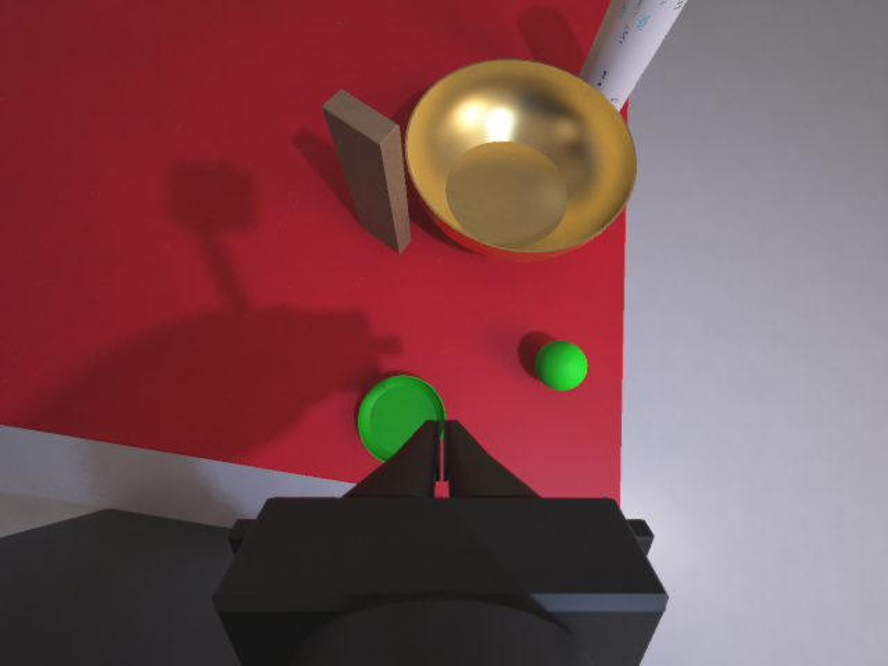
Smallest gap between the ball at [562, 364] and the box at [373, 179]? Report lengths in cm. 15
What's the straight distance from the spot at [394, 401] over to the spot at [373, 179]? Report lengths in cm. 17
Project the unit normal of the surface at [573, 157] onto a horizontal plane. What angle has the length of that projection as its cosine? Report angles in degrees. 47
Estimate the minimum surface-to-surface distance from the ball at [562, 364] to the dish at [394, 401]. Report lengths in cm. 8
